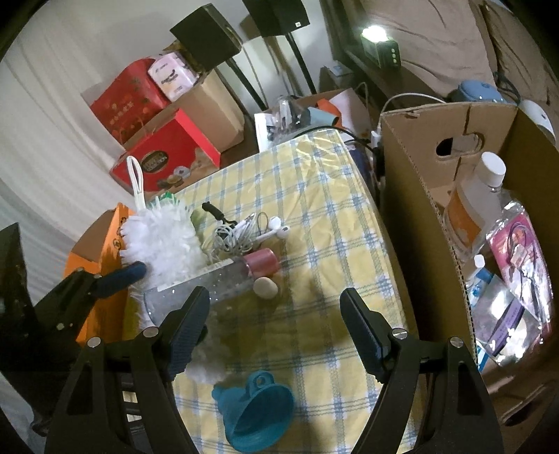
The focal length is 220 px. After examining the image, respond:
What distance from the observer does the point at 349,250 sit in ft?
0.62

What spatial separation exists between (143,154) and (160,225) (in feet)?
1.71

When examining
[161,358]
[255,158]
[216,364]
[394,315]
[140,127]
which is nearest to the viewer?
[161,358]

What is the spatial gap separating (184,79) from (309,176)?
59.3 cm

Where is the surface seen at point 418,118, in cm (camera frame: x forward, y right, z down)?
(17.2, 15.8, -12.4)

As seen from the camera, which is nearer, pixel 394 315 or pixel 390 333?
pixel 390 333

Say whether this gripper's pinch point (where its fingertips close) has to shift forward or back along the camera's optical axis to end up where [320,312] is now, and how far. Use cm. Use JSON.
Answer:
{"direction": "forward", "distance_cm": 4.5}

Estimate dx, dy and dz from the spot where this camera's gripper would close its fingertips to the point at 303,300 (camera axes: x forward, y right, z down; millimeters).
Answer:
(57, 25, 25)

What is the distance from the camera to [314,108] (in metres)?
0.56

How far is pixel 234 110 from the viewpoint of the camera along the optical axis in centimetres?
73.2

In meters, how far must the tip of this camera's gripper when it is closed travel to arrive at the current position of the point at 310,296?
0.07

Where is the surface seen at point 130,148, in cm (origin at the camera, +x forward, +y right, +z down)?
(57.9, -49.2, -28.5)

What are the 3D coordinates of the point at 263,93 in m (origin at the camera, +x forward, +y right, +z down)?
(0.876, -0.051, -0.659)

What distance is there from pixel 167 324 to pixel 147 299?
0.09 meters

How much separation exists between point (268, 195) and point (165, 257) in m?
0.14

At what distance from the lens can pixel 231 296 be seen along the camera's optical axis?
0.18 metres

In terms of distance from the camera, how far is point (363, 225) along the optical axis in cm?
19.5

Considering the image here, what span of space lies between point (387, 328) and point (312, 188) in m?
0.19

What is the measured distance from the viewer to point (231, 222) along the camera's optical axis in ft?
0.88

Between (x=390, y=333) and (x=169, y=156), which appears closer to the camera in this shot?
(x=390, y=333)

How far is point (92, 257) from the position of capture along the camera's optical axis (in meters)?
0.38

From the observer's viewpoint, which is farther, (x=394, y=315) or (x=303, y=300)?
(x=303, y=300)

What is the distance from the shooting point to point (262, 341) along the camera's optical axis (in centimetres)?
18.1

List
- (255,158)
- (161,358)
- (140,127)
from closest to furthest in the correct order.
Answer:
(161,358), (255,158), (140,127)

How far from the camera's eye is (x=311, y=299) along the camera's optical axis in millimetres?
184

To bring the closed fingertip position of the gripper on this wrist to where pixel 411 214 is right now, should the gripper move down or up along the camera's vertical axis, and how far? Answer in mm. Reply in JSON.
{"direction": "up", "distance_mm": 52}

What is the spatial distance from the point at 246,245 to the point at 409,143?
22.3 cm
